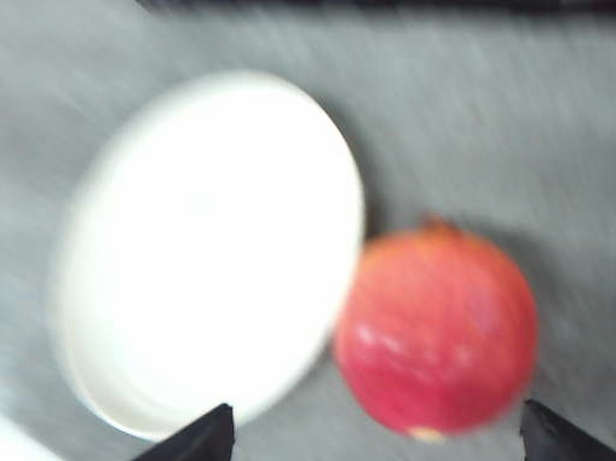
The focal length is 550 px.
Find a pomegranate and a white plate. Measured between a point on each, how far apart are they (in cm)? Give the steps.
Pomegranate: pixel (436, 338), depth ~ 18.0 cm
White plate: pixel (208, 253), depth ~ 31.9 cm
Difference in the image plane ~ 12.3 cm
Depth difference = 31.9 - 18.0 = 13.9 cm
Distance = sqrt(difference in the image plane**2 + depth difference**2) = sqrt(12.3**2 + 13.9**2) = 18.6 cm
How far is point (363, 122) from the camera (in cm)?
29.9
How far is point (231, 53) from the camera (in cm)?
35.8
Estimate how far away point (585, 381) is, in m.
0.22
